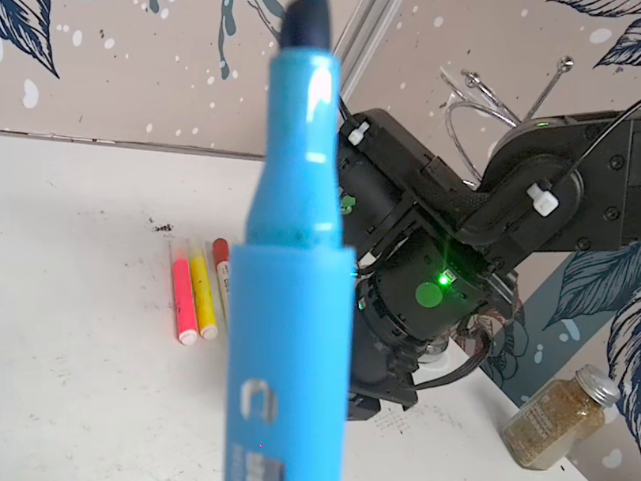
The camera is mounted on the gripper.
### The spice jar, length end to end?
12.2 centimetres

